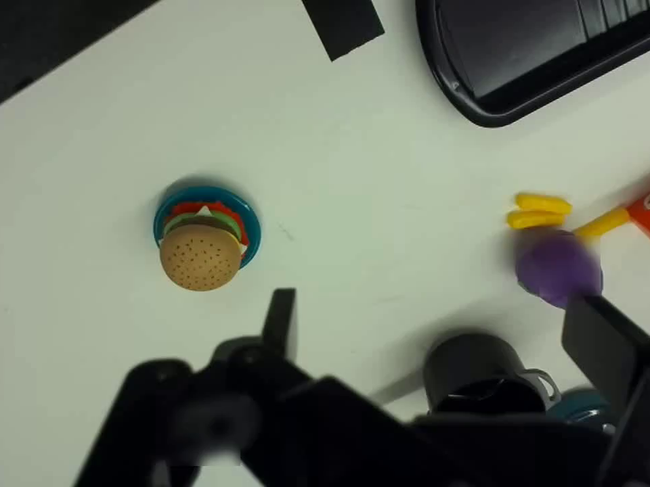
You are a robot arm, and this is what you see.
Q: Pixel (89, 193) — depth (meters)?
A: 0.459 m
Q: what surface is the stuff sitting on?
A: It's sitting on a plain white tabletop.
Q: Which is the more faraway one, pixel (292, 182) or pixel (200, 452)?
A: pixel (292, 182)
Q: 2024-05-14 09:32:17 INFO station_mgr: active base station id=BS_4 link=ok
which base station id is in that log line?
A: BS_4
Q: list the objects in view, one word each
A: burger, plate, fries, mug, tray, gripper
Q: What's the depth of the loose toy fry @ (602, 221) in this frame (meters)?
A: 0.497 m
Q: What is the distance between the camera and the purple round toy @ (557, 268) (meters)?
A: 0.462 m
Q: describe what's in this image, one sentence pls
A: A wrist or gripper camera looks down at a white table with a toy burger on a blue plate, a purple round object, yellow fry-like pieces, a dark mug and a black tray.
